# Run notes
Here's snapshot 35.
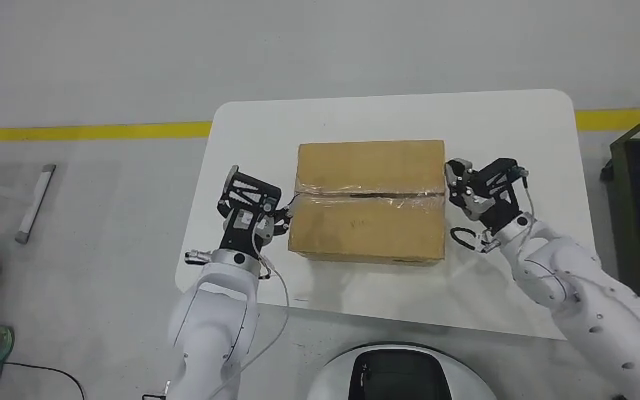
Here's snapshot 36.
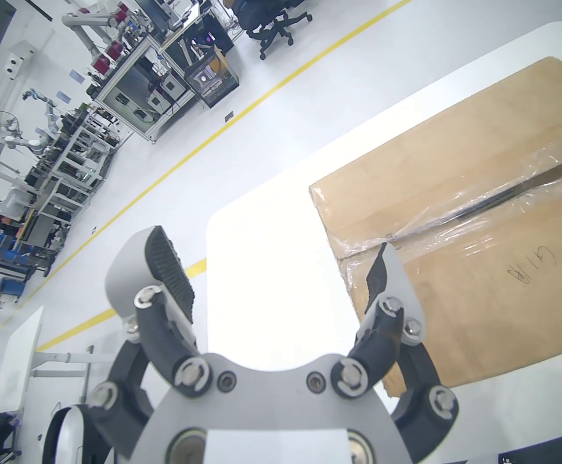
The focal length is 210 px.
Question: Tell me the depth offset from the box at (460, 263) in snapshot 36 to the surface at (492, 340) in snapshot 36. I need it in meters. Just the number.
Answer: -0.03

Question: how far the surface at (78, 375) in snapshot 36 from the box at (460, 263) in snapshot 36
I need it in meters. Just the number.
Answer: 2.65

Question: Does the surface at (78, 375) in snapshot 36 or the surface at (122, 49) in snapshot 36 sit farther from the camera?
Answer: surface at (122, 49) in snapshot 36

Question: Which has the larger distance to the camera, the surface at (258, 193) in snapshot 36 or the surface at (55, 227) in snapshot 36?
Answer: surface at (55, 227) in snapshot 36

